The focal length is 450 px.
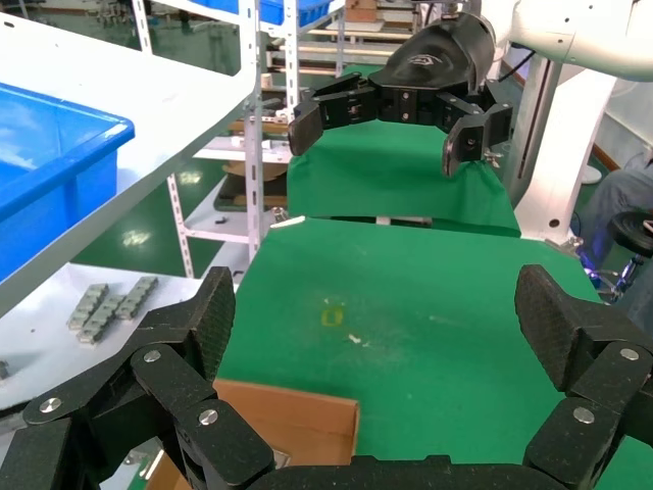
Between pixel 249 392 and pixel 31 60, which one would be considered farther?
pixel 31 60

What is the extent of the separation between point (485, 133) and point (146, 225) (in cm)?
245.5

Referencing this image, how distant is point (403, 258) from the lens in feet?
2.855

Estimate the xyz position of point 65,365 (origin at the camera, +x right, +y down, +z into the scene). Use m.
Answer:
(-0.424, 0.197, 0.732)

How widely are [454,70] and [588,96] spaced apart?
5.449 feet

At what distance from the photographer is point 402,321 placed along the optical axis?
72.1 centimetres

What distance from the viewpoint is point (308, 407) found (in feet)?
1.607

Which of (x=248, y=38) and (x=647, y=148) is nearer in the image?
(x=248, y=38)

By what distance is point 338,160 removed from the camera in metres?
1.410

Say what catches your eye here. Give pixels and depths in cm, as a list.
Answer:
- box (297,423): 50.4 cm

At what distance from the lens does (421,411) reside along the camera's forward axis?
0.577m

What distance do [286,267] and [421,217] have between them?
78.3 centimetres

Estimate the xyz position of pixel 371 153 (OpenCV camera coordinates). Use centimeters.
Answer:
(14.3, -28.5, 138.6)

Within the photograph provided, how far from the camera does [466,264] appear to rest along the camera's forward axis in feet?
2.829

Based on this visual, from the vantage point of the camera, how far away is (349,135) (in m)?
1.445

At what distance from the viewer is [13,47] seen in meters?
0.671

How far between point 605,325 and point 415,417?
1.631 feet
